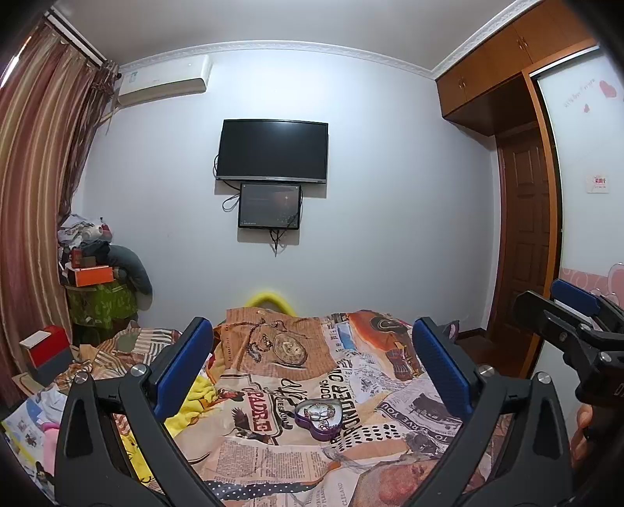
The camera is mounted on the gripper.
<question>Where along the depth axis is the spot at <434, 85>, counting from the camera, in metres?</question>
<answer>Depth: 1.645 m.</answer>
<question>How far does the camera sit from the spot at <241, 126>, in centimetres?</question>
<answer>I'd say 140.7 cm.</answer>
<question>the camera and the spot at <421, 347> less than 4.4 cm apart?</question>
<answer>no</answer>
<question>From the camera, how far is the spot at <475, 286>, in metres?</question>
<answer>Its depth is about 1.871 m.</answer>
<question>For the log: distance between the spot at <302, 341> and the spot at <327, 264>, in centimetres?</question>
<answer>Just about 84.8 cm.</answer>
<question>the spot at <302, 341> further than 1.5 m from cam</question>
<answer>no</answer>
